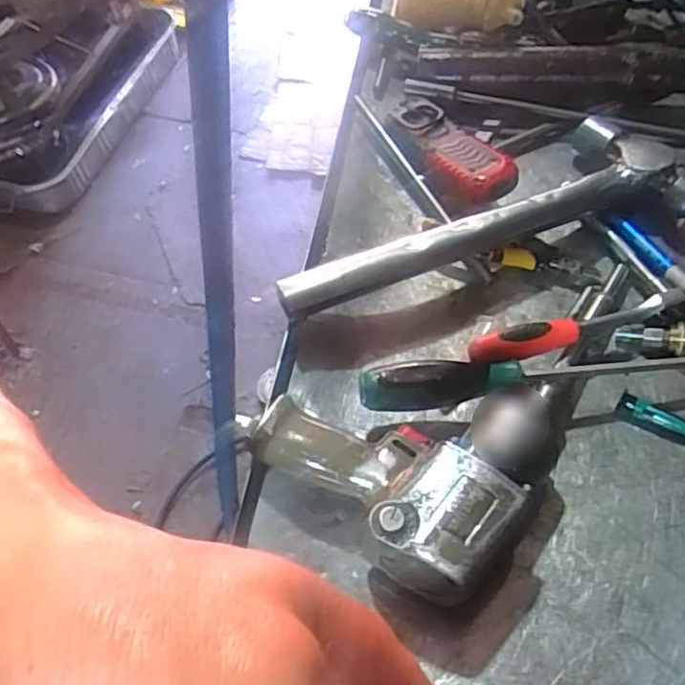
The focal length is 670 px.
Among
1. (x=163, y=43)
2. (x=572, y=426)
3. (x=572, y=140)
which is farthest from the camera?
(x=163, y=43)

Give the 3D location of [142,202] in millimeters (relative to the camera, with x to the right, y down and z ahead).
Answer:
(-516, -361, 1777)

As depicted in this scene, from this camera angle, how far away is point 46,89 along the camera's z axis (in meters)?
1.809

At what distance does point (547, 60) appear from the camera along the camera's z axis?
0.654m

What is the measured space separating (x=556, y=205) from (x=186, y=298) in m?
1.196

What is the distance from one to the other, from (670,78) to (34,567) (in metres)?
0.708

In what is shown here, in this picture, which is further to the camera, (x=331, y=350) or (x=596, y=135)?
(x=596, y=135)

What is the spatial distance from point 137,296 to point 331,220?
45.35 inches

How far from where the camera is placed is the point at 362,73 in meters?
0.729

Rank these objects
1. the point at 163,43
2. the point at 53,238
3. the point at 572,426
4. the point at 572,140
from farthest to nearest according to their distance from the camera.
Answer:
the point at 163,43
the point at 53,238
the point at 572,140
the point at 572,426

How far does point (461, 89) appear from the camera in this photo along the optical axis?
0.657 metres

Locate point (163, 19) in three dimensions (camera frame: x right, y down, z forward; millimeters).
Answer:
(-615, -1113, 2383)

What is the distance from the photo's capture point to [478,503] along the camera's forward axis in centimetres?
39.6

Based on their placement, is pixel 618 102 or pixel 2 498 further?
pixel 618 102

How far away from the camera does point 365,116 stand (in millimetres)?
662

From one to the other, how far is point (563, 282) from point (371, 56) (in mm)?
342

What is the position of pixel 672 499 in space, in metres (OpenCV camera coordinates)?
(0.233, 0.111, 0.460)

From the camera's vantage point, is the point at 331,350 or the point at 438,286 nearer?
the point at 331,350

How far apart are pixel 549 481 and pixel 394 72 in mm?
470

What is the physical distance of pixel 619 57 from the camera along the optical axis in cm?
63.8

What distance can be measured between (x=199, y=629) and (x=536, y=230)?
501 millimetres

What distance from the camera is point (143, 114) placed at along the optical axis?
2.102 meters

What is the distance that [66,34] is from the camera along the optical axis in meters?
1.986
